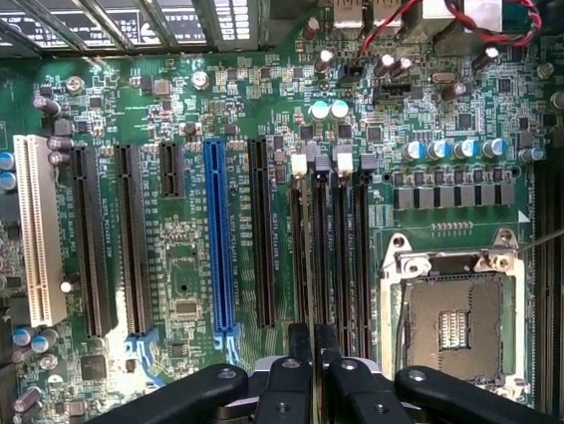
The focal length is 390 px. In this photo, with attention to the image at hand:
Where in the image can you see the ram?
[317,271]

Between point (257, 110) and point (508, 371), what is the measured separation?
0.187m

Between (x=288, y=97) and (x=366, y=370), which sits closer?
(x=366, y=370)

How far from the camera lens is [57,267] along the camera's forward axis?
18.2cm

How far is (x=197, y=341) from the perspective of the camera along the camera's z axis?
19.4 cm

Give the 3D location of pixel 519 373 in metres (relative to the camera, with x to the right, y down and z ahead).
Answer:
(0.126, 0.086, 0.203)

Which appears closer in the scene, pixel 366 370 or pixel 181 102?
pixel 366 370

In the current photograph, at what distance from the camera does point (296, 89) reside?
0.193m

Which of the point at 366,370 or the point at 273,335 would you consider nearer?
the point at 366,370

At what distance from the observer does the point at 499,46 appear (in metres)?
0.198

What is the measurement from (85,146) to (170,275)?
7.2 cm

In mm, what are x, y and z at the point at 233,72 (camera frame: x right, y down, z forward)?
(-23, -67, 191)

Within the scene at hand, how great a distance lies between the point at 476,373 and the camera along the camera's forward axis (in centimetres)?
20.1

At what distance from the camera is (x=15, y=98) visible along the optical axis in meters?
0.185

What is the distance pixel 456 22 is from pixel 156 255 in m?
0.173

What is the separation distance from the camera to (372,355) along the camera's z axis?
0.198m

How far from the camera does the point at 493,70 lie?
19.9 centimetres

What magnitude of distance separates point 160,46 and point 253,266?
0.112 metres
